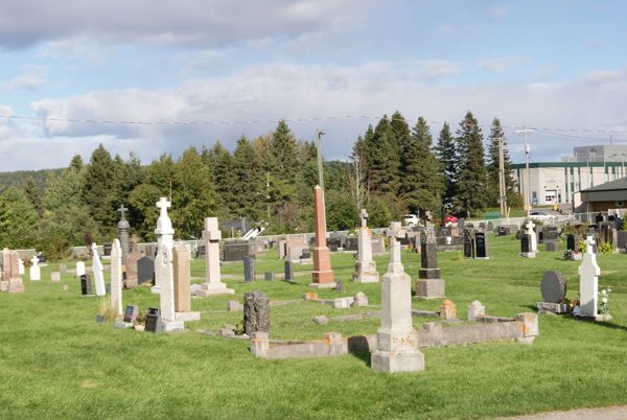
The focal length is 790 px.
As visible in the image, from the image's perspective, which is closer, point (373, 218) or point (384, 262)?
point (384, 262)

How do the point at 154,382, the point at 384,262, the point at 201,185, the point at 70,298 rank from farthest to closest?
the point at 201,185 → the point at 384,262 → the point at 70,298 → the point at 154,382

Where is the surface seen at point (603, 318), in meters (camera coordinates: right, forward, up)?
(6.14, 16.70, -2.29)

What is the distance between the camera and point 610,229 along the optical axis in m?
36.0

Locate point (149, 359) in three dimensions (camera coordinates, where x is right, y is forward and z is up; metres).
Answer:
(-2.67, 12.89, -2.45)

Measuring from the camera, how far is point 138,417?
383 inches

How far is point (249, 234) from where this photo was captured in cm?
5466

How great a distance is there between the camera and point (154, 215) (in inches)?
2511

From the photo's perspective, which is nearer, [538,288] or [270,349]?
[270,349]

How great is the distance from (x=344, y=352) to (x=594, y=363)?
152 inches

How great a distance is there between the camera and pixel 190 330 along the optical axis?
15930mm

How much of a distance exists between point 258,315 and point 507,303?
787 cm

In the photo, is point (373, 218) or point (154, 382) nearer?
point (154, 382)

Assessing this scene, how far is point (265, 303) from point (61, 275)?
72.1 feet

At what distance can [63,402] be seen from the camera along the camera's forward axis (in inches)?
408

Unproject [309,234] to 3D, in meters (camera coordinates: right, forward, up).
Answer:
(-0.27, 57.91, -1.80)

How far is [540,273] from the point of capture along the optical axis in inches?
1089

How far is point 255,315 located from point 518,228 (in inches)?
1749

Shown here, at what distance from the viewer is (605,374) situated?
36.9 feet

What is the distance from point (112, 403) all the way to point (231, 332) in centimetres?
494

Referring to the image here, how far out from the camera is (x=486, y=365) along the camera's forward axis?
11.8 meters

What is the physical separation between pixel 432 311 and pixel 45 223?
58.9 metres

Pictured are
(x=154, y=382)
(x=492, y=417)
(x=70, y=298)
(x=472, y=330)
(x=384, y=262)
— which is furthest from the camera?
(x=384, y=262)
